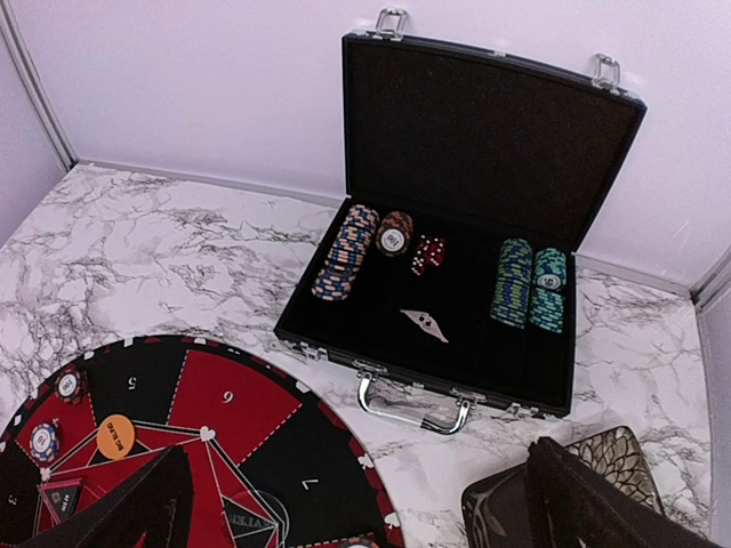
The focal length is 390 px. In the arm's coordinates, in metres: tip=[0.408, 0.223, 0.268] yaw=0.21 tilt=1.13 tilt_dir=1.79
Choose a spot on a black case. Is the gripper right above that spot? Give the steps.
Black case: at (493, 145)
Where the gripper would land: (364, 519)
Error right in the picture ≈ 0.142 m
Error up in the picture ≈ 0.317 m
Picture right, in the arm's axes = (cos(yaw), sin(yaw)) = (cos(0.21), sin(0.21)) = (0.978, 0.208)
Picture up, in the arm's axes = (-sin(yaw), cos(yaw)) = (-0.208, 0.978)
Move = error right × picture right + error up × picture up = 0.142 × (0.978, 0.208) + 0.317 × (-0.208, 0.978) = (0.073, 0.340) m
Goal = tip + move = (0.408, 0.223) + (0.073, 0.340) = (0.481, 0.563) m
Length of the move = √(0.073² + 0.340²) = 0.348 m
Lined up (within 0.02 m)? 0.348 ≥ 0.02, so no
